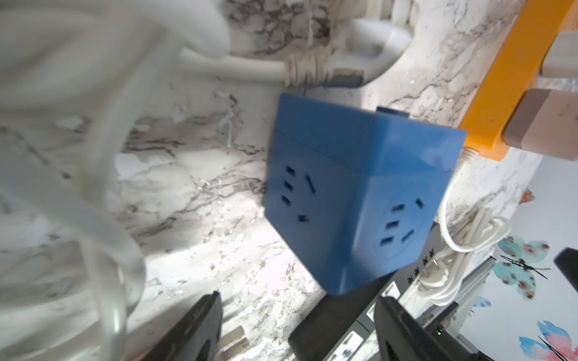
The orange strip at (528, 62) — depth (centimeters)? Just the number.
Answer:
17.8
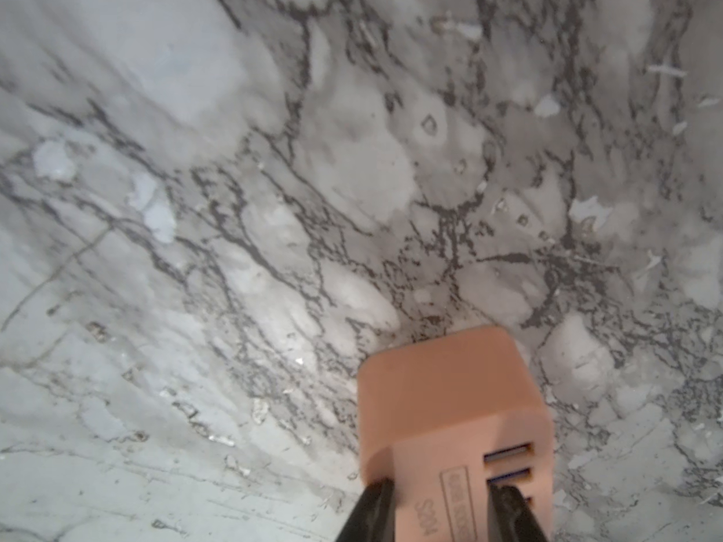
The socket at (447, 403) — depth (centimeters)? Just the number.
Answer:
9.2
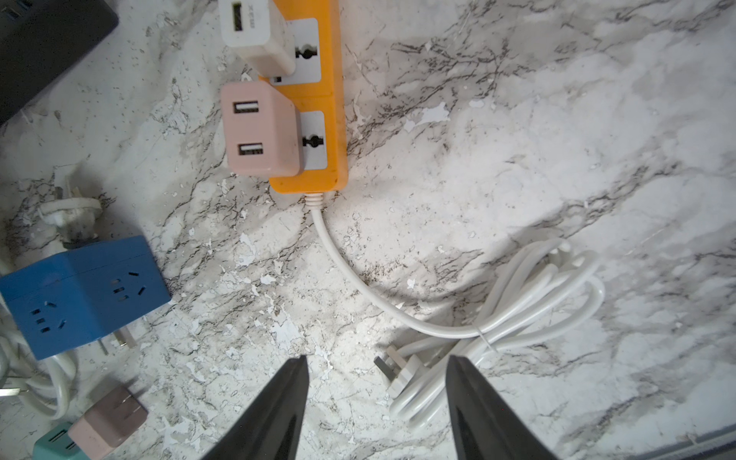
The orange power strip at (334, 99) — depth (centimeters)? Just the number.
Answer:
16.3
